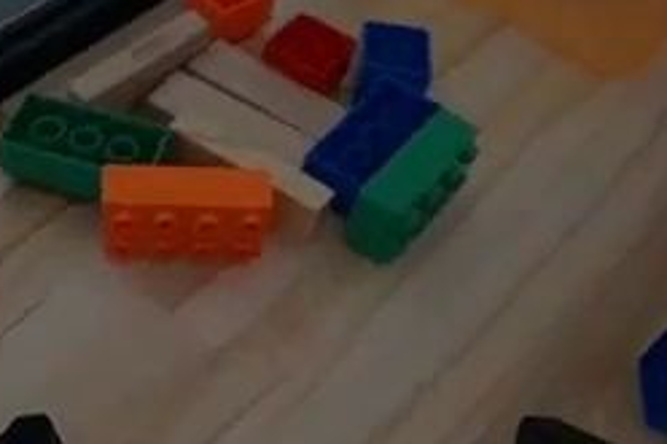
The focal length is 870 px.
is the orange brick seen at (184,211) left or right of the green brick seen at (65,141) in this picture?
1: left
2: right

2

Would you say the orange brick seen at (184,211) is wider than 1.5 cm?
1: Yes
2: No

1

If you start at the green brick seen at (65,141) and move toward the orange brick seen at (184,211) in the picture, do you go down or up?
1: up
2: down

2

